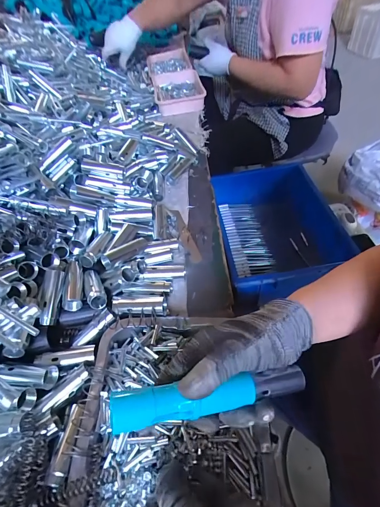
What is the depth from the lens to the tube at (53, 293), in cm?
36.0
